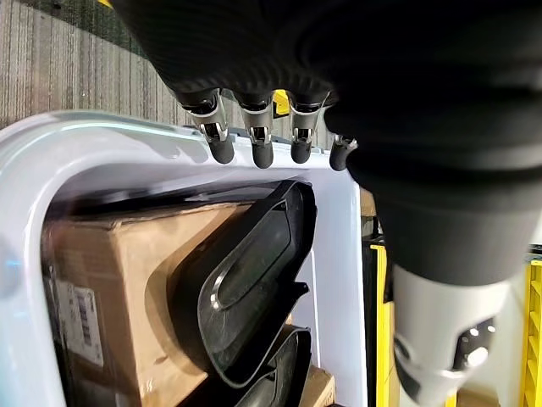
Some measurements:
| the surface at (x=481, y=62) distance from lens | 4.4 cm. |
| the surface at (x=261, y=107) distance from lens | 12.8 cm. |
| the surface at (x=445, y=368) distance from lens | 6.4 cm. |
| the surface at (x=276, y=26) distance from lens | 5.6 cm. |
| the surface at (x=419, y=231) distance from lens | 5.7 cm. |
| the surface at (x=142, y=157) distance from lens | 14.6 cm. |
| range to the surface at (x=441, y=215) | 5.5 cm. |
